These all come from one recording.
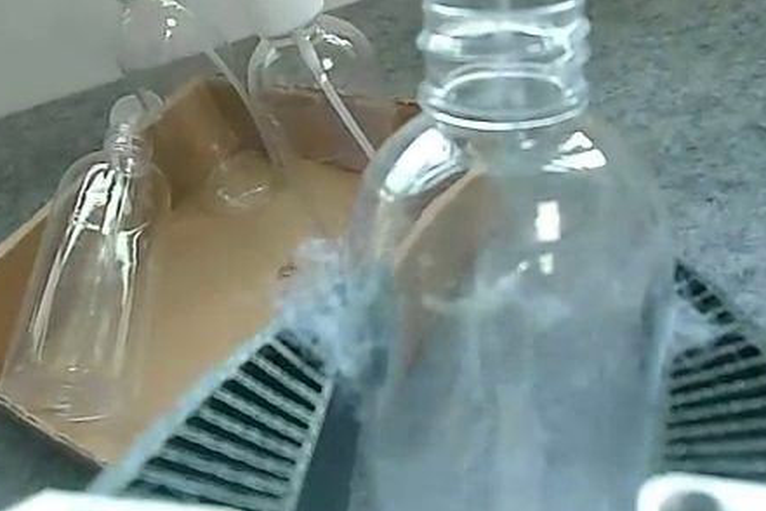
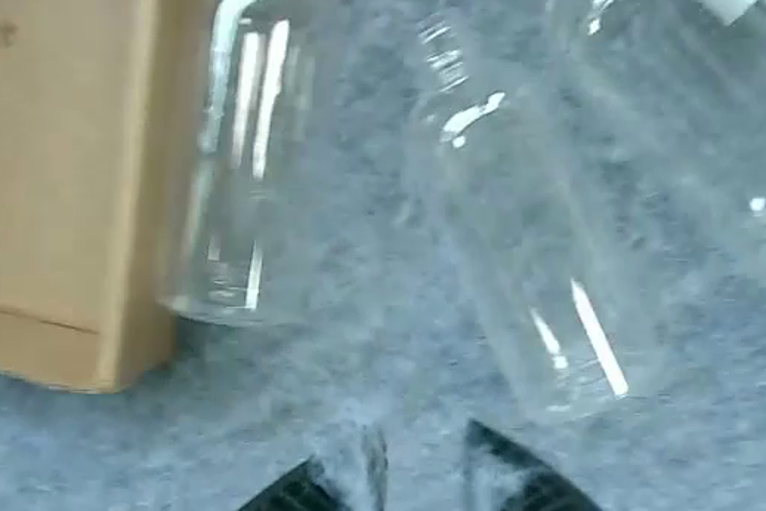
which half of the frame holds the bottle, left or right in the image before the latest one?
left
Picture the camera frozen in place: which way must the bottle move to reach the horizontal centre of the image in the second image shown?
left
